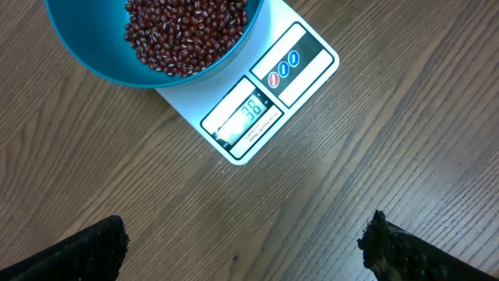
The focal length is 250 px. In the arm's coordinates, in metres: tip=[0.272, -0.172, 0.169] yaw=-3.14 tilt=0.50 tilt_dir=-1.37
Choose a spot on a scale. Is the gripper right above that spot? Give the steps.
Scale: at (292, 58)
Spot straight below the gripper: (267, 178)
Offset right in the image ≈ 0.025 m
Offset up in the image ≈ 0.121 m
Image right, in the arm's axes = (cos(yaw), sin(yaw)) = (cos(-3.14), sin(-3.14)) = (-1.000, -0.002)
Image up, in the arm's axes = (-sin(yaw), cos(yaw)) = (0.002, -1.000)
Move = offset right × image right + offset up × image up = 0.025 × (-1.000, -0.002) + 0.121 × (0.002, -1.000) = (-0.025, -0.121) m
New position = tip + move = (0.272, -0.172) + (-0.025, -0.121) = (0.247, -0.293) m
Length of the move = √((-0.025)² + (-0.121)²) = 0.124 m
Lined up (within 0.02 m)? 0.124 ≥ 0.02, so no
